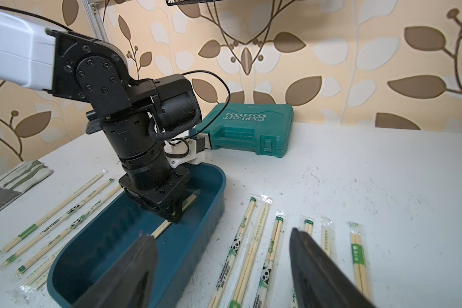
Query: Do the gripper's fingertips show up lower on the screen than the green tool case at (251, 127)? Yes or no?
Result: Yes
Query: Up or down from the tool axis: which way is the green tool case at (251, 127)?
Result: down
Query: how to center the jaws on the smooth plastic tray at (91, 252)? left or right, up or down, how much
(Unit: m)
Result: left: 0.194; down: 0.199
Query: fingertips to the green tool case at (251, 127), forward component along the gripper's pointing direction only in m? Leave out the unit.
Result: 0.394
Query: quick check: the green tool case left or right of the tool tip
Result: right
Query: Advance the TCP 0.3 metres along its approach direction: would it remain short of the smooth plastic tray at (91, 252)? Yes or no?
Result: No
